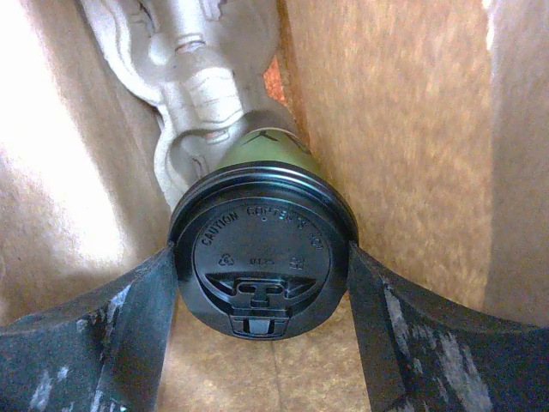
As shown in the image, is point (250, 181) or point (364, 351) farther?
point (250, 181)

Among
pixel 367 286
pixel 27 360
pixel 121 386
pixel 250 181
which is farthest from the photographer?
pixel 250 181

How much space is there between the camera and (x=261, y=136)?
19.9cm

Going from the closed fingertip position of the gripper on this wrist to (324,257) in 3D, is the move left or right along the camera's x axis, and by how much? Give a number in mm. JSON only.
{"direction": "right", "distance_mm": 25}

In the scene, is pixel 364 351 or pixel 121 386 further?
pixel 364 351

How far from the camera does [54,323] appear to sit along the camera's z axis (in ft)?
0.223

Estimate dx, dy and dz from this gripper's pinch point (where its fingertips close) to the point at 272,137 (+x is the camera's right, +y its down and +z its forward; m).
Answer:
(0.003, -0.060, 0.048)

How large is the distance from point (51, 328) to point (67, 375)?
0.034 ft

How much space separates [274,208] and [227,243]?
2.4cm

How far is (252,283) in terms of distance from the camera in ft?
0.454

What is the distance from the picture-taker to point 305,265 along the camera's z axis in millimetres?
138

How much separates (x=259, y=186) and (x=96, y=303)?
0.229ft

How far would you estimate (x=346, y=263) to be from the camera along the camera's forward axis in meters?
0.138

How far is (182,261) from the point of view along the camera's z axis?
0.136 m

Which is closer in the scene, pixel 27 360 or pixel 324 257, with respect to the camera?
pixel 27 360

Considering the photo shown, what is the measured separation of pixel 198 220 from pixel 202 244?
10 millimetres

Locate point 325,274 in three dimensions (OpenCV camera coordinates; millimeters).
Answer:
(20, 27, 140)

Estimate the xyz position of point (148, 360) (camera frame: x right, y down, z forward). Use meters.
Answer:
(-0.040, 0.047, 0.104)

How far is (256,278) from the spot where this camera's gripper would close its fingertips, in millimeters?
14

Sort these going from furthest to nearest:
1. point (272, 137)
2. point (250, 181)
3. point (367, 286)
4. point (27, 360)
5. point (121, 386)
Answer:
point (272, 137) > point (250, 181) > point (367, 286) > point (121, 386) > point (27, 360)

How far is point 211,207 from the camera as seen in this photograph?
0.420 ft

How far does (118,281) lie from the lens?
10.2 centimetres

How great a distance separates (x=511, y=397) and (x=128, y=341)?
8.5 centimetres

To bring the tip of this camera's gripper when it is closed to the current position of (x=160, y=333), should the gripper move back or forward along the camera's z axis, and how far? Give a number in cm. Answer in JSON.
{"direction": "back", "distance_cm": 3.4}

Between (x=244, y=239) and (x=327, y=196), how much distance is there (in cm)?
3.7

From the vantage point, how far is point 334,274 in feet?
0.456

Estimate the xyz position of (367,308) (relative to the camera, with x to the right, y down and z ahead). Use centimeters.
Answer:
(2.9, 3.2, 10.6)
